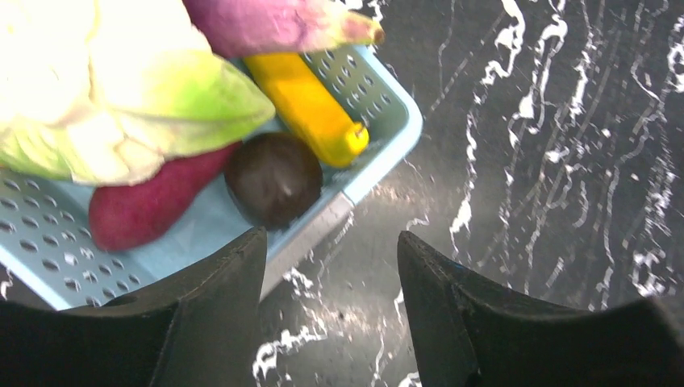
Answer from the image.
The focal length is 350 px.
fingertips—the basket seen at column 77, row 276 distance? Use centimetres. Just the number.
14.9
